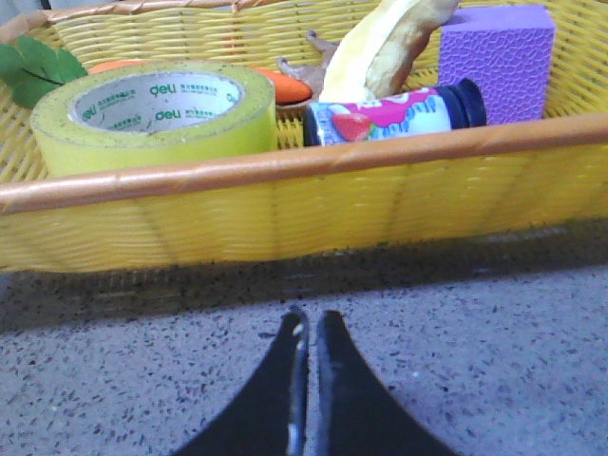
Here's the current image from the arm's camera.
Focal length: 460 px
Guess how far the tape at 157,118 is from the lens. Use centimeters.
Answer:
Somewhere near 26.8 cm.
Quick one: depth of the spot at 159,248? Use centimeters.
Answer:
It's roughly 18.1 cm from the lens.
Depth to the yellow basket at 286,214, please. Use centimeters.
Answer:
Somewhere near 16.7 cm.
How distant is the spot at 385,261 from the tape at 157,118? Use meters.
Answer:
Approximately 0.155 m.
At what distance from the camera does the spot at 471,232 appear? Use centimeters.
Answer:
Estimated at 19.8 cm.
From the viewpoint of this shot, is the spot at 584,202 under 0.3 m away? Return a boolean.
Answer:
True
